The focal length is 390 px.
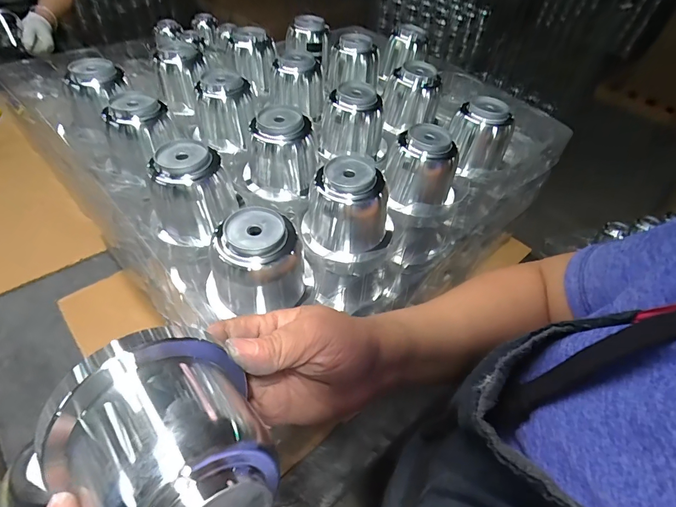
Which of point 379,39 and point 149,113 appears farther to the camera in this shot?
point 379,39

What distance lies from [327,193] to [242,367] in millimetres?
173

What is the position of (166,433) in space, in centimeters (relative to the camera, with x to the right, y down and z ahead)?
(-6.9, 7.3, 15.7)

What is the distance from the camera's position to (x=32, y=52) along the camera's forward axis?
3.475 ft

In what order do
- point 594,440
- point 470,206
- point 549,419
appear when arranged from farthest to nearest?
1. point 470,206
2. point 549,419
3. point 594,440

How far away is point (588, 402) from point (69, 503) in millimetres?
224

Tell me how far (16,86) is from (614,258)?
116.0cm

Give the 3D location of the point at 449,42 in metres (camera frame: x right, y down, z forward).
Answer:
(0.717, -1.359, 2.495)

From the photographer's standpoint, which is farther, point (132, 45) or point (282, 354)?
point (132, 45)

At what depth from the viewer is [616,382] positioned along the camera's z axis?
0.599ft

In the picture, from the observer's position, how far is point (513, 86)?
6.828 ft

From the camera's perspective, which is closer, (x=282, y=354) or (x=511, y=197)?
(x=282, y=354)

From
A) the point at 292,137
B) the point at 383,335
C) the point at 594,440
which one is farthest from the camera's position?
the point at 292,137

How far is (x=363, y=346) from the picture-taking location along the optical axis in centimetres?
23.2

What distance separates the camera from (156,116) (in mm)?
401

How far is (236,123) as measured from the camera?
46.4 cm

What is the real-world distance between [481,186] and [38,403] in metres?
0.611

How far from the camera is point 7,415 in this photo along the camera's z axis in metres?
0.473

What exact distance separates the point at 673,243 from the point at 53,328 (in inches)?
27.31

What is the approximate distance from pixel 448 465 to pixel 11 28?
1.435 metres

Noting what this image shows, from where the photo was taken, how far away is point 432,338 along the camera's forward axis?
0.274 meters

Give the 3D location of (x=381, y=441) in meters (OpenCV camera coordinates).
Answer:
(0.053, 0.232, 0.479)

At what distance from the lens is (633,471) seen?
6.32 inches
